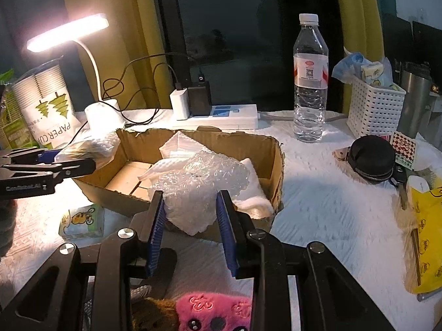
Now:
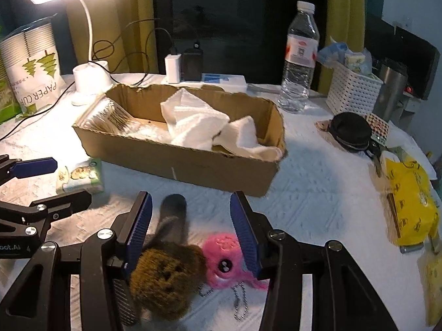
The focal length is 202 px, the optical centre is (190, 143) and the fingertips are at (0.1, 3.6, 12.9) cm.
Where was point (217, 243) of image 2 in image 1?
[190, 302]
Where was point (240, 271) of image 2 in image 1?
out of view
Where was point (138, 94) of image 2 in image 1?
[137, 139]
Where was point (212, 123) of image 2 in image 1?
[205, 170]
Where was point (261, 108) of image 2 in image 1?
[264, 146]
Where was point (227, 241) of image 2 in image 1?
[201, 301]
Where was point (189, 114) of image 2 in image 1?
[185, 160]
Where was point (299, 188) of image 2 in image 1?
[304, 237]
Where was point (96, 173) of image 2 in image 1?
[93, 220]
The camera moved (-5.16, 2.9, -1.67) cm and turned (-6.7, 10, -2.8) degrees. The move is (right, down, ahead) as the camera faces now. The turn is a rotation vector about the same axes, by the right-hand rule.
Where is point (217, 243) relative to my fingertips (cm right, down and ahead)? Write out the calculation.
Match in image 1: (190, 302)
Lens distortion: large, but it mostly cancels out here
With the camera's turn undone = (190, 302) rotated by (6.7, -10, 2.8) degrees = (149, 268)
Disparity in x = 149 − 217 = -68 px
Pixels from centre = 149 − 190 = -41 px
Depth = (focal length × move right − pixels from centre × move ahead) / disparity = (202 × (-5.16) − (-41) × (-1.67)) / (-68) = (-1042.32 − 68.47) / (-68) = -1110.79 / (-68) = 16.3 cm
Right of the camera ≈ 2.3 cm
Down from the camera ≈ 9.0 cm
Offset = (right, down, depth) − fingertips = (2.3, 9.0, 16.3) − (0.1, 3.6, 12.9) = (2.2, 5.4, 3.4) cm
Between the fingers? no
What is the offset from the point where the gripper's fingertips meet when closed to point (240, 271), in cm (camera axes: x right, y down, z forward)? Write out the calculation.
Match in image 1: out of view, so can't triangulate
Estimated depth ≈ 13.8 cm
Right of the camera ≈ 4.1 cm
Down from the camera ≈ 10.6 cm
Offset = (right, down, depth) − fingertips = (4.1, 10.6, 13.8) − (0.1, 3.6, 12.9) = (4.0, 7.0, 0.9) cm
Between the fingers? no
